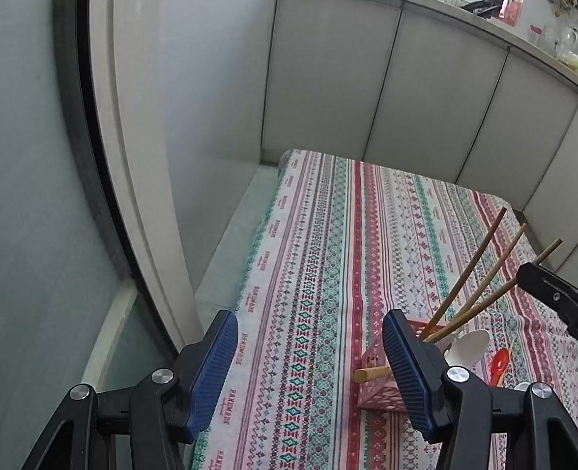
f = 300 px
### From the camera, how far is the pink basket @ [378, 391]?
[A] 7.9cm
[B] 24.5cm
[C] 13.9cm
[B] 24.5cm

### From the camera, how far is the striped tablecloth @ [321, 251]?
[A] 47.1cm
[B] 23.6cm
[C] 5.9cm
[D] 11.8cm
[A] 47.1cm

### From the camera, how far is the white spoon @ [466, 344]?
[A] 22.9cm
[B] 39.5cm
[A] 22.9cm

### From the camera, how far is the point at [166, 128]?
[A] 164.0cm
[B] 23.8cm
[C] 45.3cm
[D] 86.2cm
[C] 45.3cm

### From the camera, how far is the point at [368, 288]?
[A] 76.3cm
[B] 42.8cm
[B] 42.8cm

